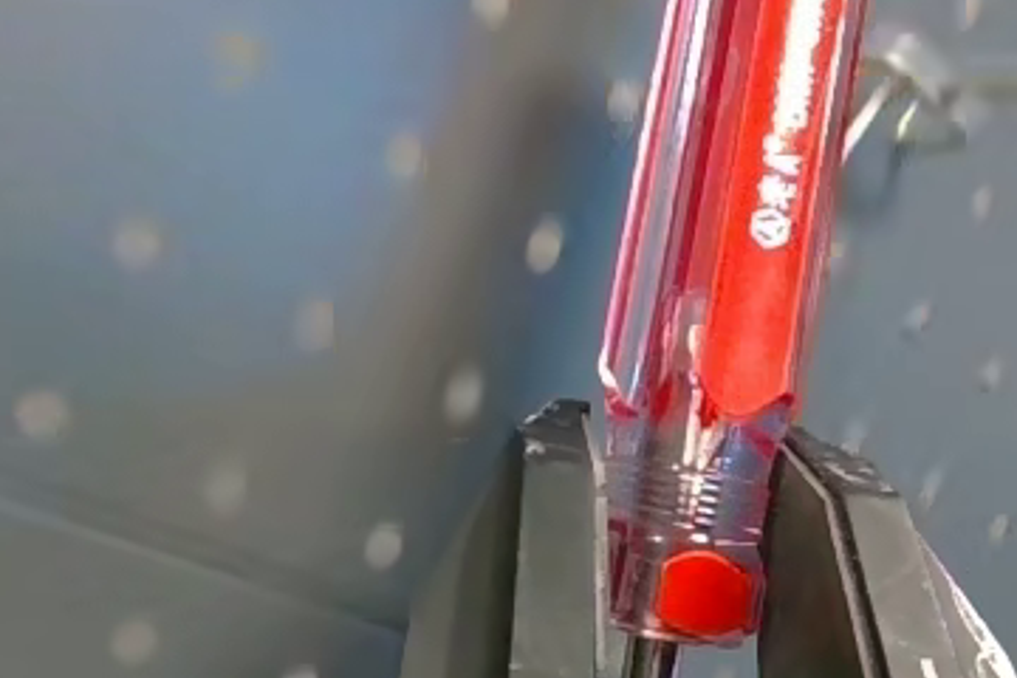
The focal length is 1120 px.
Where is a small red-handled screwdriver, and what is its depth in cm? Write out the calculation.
Position in the image: (741, 196)
Edge pixels: (624, 219), (826, 258)
Apparent span = √((826 - 624)² + (258 - 219)²) = 206 px
Actual span ≈ 3.2 cm
Distance = focal length · actual span / apparent span = 1120 · 3.2 / 206 = 17.4 cm
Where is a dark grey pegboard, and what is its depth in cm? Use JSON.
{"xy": [125, 139], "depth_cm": 14.4}
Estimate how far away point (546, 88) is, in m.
0.172
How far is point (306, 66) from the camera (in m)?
0.154
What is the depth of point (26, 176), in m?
0.139
